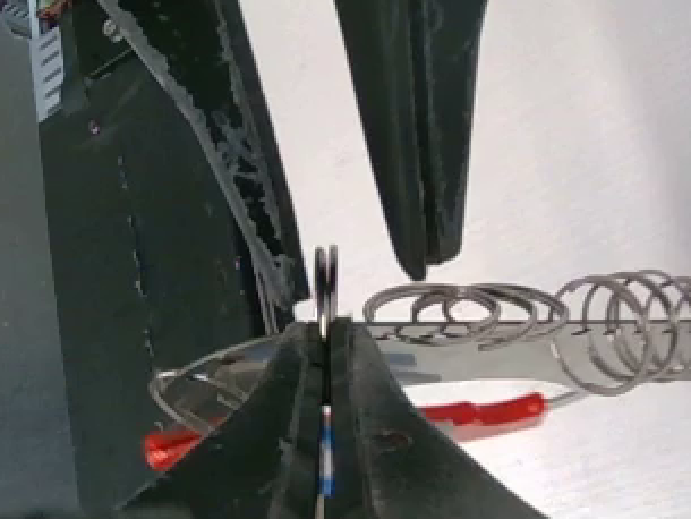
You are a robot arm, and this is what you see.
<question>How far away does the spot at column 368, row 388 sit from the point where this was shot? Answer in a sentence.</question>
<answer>It's about 11.2 centimeters away.</answer>
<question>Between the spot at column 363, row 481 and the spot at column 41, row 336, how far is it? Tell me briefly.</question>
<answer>49.4 centimeters</answer>
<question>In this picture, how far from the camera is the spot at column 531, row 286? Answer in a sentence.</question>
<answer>The camera is 38.7 centimeters from the spot at column 531, row 286.</answer>
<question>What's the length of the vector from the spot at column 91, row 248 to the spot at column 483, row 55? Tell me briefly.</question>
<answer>Around 24.5 centimeters.</answer>
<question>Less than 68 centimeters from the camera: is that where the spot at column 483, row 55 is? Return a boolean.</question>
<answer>True</answer>
